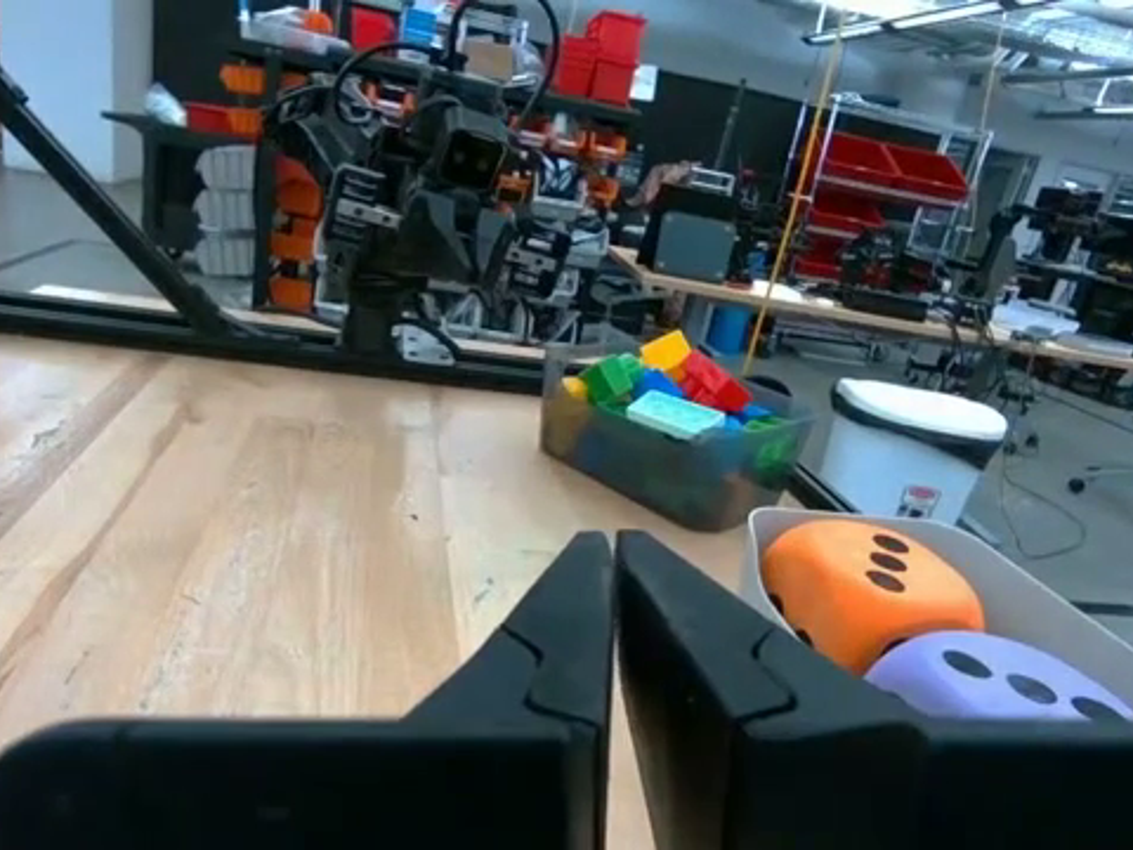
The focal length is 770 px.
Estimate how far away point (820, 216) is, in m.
4.948
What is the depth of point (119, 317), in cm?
71.4
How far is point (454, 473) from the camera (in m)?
0.569
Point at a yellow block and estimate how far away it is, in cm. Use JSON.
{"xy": [664, 352], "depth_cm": 64.2}
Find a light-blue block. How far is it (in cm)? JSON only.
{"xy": [669, 414], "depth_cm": 55.6}
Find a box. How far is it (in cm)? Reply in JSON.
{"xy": [716, 475], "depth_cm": 53.9}
